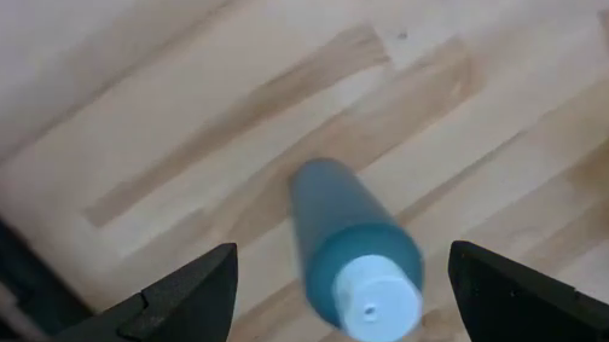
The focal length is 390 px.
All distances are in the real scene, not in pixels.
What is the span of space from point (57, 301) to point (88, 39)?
0.182m

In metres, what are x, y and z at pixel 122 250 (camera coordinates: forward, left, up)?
(0.286, 0.134, -0.059)

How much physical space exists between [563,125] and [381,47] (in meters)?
0.152

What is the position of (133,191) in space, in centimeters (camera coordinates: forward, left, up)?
(27.8, 12.1, -1.5)

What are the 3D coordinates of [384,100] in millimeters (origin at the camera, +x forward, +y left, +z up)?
(278, -57, 49)

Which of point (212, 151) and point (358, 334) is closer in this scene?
point (358, 334)

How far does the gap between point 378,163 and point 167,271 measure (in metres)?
0.178

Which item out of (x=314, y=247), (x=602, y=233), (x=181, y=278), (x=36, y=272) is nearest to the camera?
(x=181, y=278)

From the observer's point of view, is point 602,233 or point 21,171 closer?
point 21,171

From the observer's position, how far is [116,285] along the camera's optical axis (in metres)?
0.292

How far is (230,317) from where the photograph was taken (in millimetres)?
96

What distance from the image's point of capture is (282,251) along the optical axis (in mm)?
296

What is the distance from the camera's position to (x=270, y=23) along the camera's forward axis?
0.857 feet

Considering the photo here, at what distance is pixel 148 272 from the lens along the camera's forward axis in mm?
292

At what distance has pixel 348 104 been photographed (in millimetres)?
277

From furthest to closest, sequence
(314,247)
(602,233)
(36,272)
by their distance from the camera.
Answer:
(602,233) > (36,272) > (314,247)

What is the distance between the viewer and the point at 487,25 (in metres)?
0.272

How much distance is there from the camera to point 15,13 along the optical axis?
9.76 inches

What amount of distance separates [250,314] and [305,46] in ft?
0.676

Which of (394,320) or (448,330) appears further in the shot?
(448,330)

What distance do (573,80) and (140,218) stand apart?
1.086ft

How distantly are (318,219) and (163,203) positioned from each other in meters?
0.149

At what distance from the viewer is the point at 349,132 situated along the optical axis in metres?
0.281
